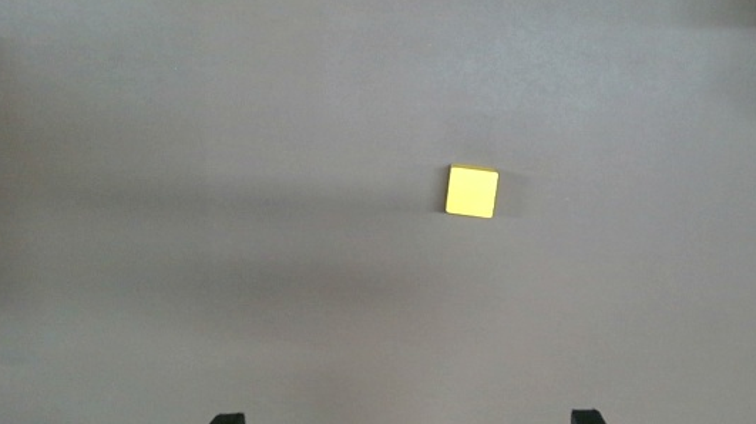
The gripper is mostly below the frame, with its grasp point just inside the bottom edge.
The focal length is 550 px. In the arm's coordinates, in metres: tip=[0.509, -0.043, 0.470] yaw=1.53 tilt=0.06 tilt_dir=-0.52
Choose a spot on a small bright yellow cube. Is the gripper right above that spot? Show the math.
Small bright yellow cube: at (473, 184)
Where the gripper would land: (443, 207)
Offset right in the picture ~ 0.032 m
Offset up in the picture ~ 0.026 m
Picture right, in the arm's axes = (cos(yaw), sin(yaw)) = (cos(1.53), sin(1.53)) = (0.041, 0.999)
Picture up, in the arm's axes = (-sin(yaw), cos(yaw)) = (-0.999, 0.041)
Move = offset right * picture right + offset up * picture up = 0.032 * (0.041, 0.999) + 0.026 * (-0.999, 0.041) = (-0.025, 0.033) m
Target = tip + move = (0.509, -0.043) + (-0.025, 0.033) = (0.484, -0.010) m
Distance to move = sqrt((-0.025)**2 + 0.033**2) = 0.041 m
Lined up (within 0.02 m)? 0.041 >= 0.02, so no
